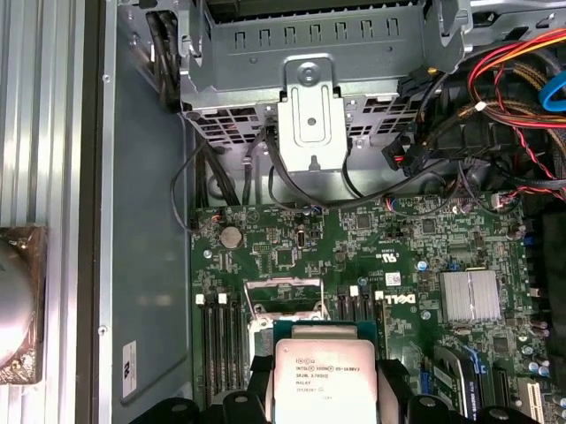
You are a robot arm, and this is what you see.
Question: Do you know how wide the finned heatsink at (470,294) is? A rough figure will do.
Answer: about 5 cm

Question: Tell me how far into the scene the finned heatsink at (470,294) sits, measured from the camera. A rough figure will do.
Answer: about 30 cm

Question: Tell me how far into the scene the cpu at (325,377) sits, measured from the camera. A rough figure will do.
Answer: about 14 cm

Question: Estimate how far from the lens the green motherboard at (424,257) is. A rough figure will do.
Answer: about 31 cm

